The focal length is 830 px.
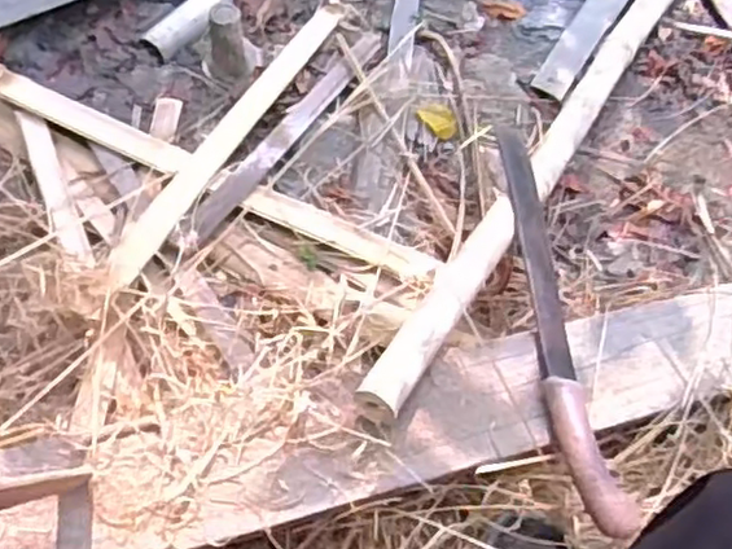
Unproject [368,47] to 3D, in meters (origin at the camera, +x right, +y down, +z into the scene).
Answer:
(0.003, -0.293, 1.058)

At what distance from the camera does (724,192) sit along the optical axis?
3.340ft

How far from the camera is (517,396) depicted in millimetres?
722

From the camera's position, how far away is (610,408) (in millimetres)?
748

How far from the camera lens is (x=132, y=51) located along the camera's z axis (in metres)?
1.057

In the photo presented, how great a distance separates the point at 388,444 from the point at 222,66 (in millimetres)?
580

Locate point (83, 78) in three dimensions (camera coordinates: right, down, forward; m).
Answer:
(-0.355, -0.247, 1.030)

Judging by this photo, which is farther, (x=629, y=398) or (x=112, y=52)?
(x=112, y=52)

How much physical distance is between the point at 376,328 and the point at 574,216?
1.023ft

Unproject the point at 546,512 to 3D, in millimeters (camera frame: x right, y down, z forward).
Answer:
(159, 209, 752)

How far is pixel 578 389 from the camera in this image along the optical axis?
717 mm

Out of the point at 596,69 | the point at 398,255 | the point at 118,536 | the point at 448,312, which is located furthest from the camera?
the point at 596,69

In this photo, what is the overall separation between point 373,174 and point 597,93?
0.281 metres

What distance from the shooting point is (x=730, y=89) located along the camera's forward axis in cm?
111.2

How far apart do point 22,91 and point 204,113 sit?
20.7 cm

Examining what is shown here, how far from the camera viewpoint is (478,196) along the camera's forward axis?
97.0 centimetres

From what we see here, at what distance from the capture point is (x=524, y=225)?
0.811 metres

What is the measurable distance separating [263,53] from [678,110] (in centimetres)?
54.7

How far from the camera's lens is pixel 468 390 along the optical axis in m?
0.732

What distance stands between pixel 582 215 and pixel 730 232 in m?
0.170

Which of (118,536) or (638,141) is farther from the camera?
(638,141)

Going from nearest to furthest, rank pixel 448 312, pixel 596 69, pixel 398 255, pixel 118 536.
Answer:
pixel 118 536
pixel 448 312
pixel 398 255
pixel 596 69

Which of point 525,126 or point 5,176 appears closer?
point 5,176
